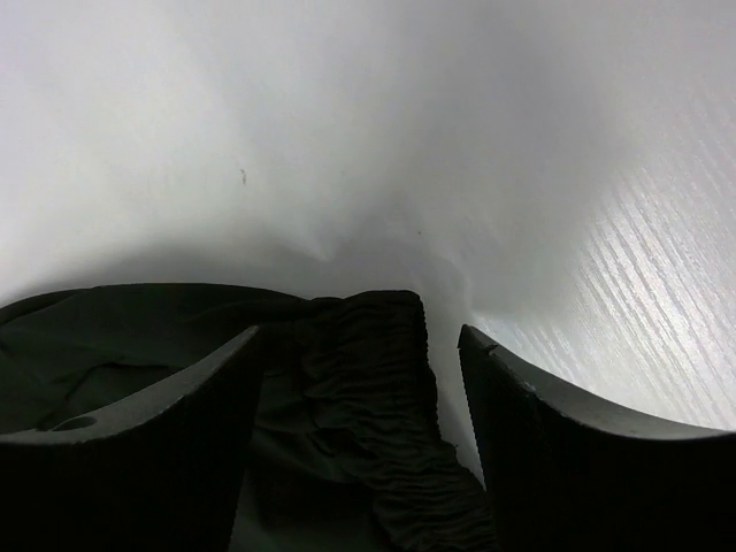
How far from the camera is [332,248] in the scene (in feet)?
0.572

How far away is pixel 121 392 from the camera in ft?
0.702

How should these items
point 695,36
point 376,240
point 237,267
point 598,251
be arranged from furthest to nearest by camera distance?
1. point 237,267
2. point 376,240
3. point 598,251
4. point 695,36

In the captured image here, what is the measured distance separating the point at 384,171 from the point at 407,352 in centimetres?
6.8

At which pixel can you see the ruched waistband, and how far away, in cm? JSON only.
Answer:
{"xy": [368, 380], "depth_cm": 17.5}

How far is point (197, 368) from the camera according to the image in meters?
0.109

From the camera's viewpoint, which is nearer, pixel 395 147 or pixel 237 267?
pixel 395 147

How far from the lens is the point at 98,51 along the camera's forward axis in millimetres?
184

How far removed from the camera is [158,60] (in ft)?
0.576

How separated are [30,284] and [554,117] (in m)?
0.269

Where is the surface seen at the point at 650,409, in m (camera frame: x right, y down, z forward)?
(0.098, 0.046, 0.153)

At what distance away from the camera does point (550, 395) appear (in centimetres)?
9.0

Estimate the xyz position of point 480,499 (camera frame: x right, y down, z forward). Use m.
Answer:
(0.044, 0.087, 0.174)

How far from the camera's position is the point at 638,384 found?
0.151 meters

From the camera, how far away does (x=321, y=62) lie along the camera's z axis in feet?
0.506

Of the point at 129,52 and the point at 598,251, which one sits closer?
the point at 598,251

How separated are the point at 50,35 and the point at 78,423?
0.191m

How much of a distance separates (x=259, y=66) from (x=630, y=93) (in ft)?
0.401
